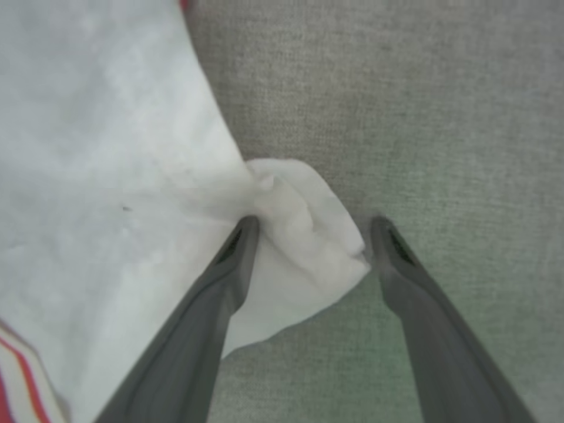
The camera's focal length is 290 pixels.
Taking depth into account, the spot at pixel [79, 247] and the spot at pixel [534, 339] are 16.1 centimeters apart.
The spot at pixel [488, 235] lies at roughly 9.1 centimeters from the camera.
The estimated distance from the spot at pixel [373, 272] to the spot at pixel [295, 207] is 3.5 centimeters.
